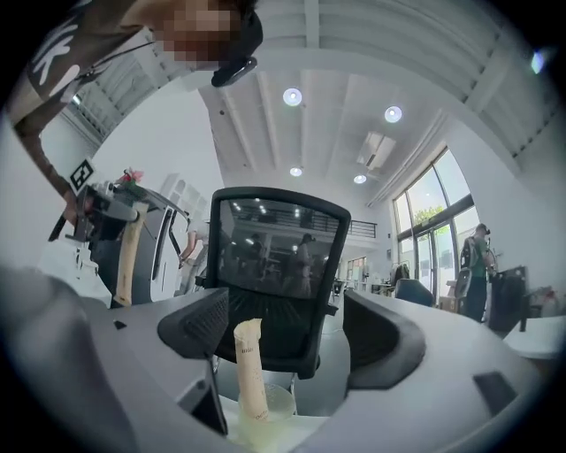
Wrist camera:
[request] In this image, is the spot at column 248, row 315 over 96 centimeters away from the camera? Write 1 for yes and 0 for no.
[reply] 0
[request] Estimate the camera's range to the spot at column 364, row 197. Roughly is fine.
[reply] 588 centimeters, roughly.
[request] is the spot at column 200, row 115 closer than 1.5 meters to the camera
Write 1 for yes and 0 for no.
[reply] 0
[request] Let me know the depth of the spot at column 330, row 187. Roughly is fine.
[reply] Approximately 621 centimeters.
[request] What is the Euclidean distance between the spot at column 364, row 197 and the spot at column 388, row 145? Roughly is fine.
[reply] Just about 283 centimeters.
